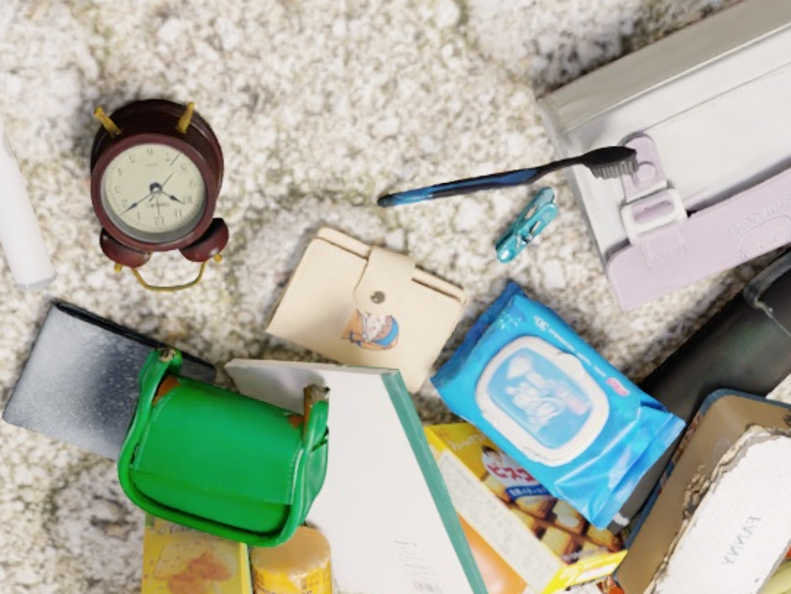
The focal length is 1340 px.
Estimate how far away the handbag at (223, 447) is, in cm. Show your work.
Opposite edges: (129, 426), (324, 480)
True size ≈ 13.1 cm
Size in the image = √((324 − 129)² + (480 − 426)²) = 202 px
Distance from the camera = focal length × true size / size in the image = 1340 × 13.1 / 202 = 86.9 cm
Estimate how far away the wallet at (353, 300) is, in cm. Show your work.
Opposite edges: (291, 276), (448, 340)
True size ≈ 11.3 cm
Size in the image = √((448 − 291)² + (340 − 276)²) = 170 px
Distance from the camera = focal length × true size / size in the image = 1340 × 11.3 / 170 = 89.1 cm
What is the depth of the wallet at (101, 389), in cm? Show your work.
Opposite edges: (47, 310), (217, 381)
True size ≈ 12.5 cm
Size in the image = √((217 − 47)² + (381 − 310)²) = 184 px
Distance from the camera = focal length × true size / size in the image = 1340 × 12.5 / 184 = 91.0 cm
